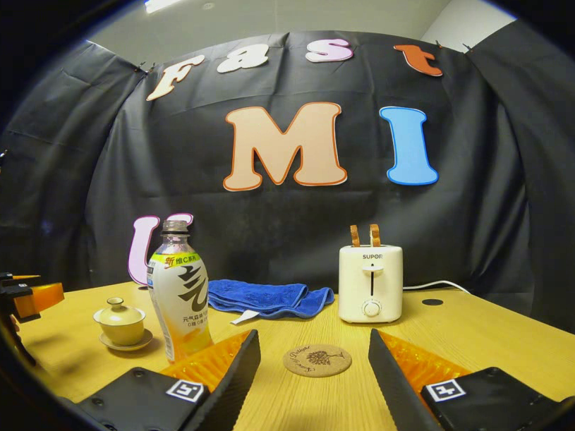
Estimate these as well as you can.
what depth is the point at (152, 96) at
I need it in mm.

Maybe 871 mm.

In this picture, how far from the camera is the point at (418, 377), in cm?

Maybe 6.3 cm.

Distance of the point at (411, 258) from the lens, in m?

0.591 m.

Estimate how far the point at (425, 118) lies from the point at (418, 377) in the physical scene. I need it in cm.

Looks like 80.9 cm.

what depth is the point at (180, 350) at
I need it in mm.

Roughly 191 mm.

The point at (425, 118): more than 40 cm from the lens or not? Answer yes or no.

Yes.

